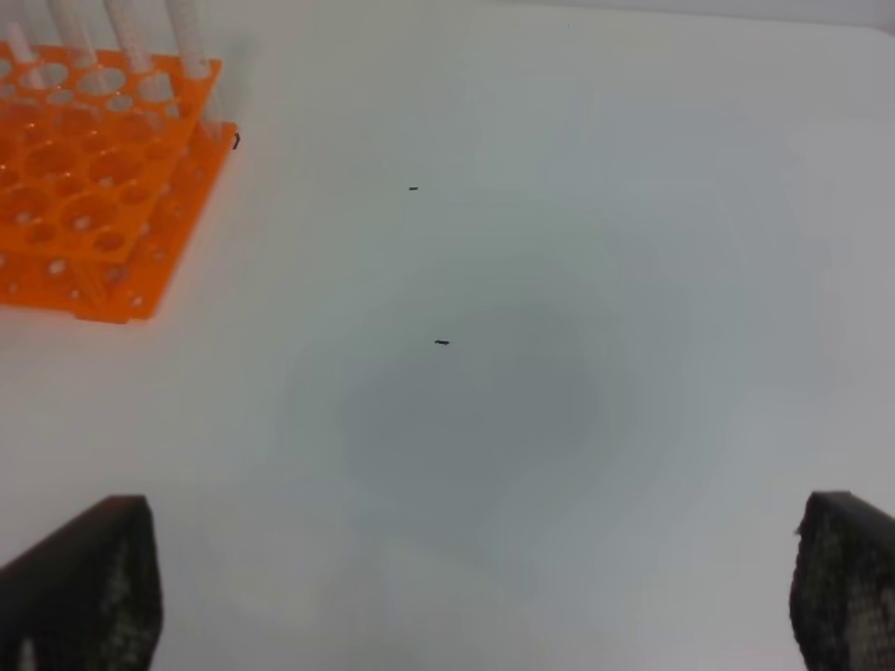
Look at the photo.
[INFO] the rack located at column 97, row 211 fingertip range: 40 cm.
